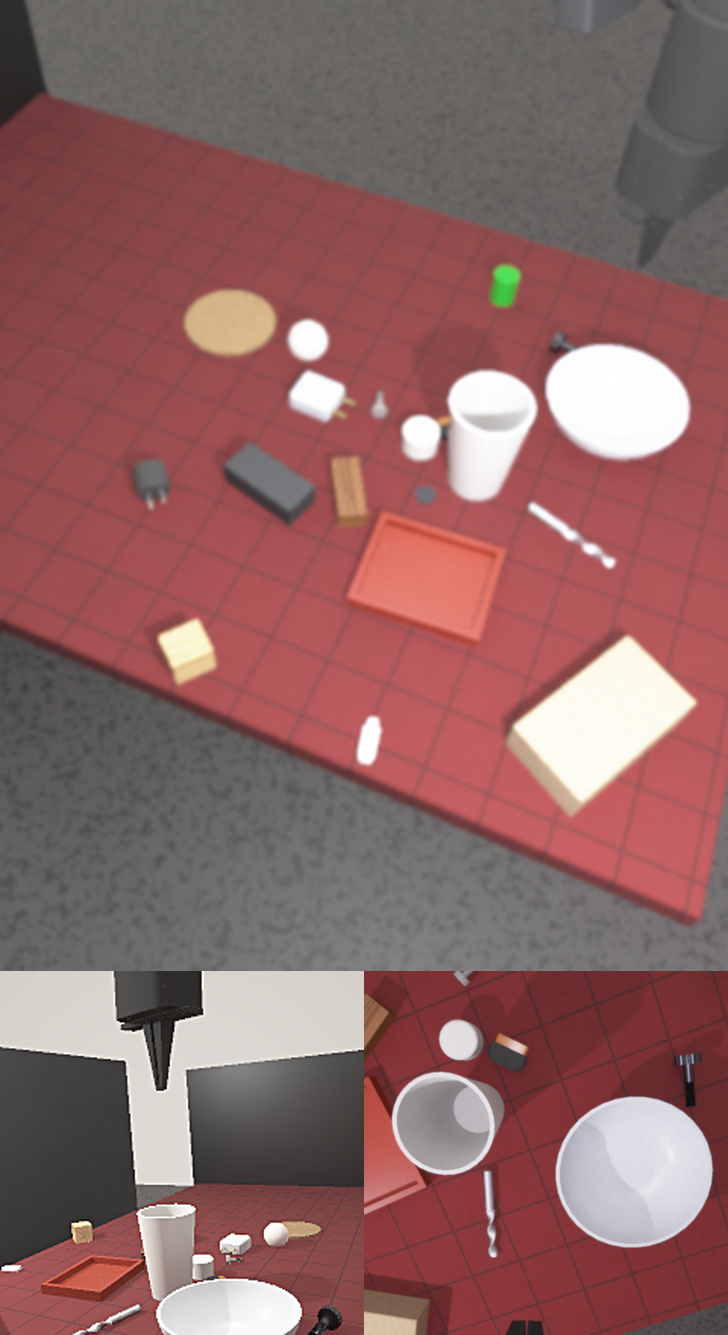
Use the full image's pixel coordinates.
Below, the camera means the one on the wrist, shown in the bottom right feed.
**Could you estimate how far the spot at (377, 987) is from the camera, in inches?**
15.3in

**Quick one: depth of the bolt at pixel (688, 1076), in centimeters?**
36.9cm

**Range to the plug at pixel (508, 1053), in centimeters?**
38.4cm

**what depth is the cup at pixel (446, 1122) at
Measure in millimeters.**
384mm

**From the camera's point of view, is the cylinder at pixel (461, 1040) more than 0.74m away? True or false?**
false

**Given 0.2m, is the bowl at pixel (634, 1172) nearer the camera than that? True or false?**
false

